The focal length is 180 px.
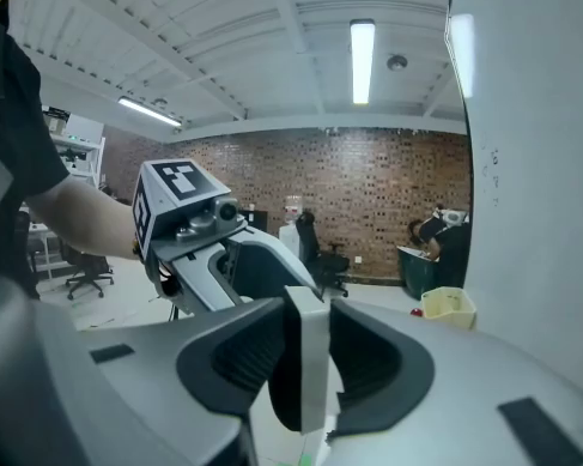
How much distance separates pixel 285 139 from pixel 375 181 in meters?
1.650

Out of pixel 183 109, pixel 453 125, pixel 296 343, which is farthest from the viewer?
pixel 183 109

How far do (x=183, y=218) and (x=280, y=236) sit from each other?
8.001 feet

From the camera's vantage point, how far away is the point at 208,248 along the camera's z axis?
0.156m

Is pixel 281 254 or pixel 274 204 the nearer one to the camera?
pixel 281 254

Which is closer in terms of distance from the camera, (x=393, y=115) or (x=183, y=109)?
(x=393, y=115)

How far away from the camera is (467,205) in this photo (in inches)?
78.98

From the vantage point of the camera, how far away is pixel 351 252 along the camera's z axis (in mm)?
2680

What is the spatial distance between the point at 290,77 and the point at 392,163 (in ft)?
6.363

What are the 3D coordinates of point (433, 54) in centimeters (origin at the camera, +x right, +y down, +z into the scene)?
(147.9, -183.5, 97.2)

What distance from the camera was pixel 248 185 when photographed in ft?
10.190

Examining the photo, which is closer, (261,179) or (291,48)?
(291,48)

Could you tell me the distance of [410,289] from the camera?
2.138m

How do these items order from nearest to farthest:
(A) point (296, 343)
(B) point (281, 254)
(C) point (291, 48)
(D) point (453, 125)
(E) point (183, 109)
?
1. (A) point (296, 343)
2. (B) point (281, 254)
3. (C) point (291, 48)
4. (D) point (453, 125)
5. (E) point (183, 109)

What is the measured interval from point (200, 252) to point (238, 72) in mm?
2769

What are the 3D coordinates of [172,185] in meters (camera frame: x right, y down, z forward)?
(-0.108, -0.040, 0.145)

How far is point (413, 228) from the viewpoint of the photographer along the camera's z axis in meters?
2.325

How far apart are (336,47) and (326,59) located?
28.8 cm

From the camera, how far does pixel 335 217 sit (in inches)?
106.04

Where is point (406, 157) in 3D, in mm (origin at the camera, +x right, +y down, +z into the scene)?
(1736, -1106, 2234)

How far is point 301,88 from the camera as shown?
2.092 meters

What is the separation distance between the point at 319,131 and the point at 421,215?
2107 millimetres

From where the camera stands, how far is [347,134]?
246.9 cm
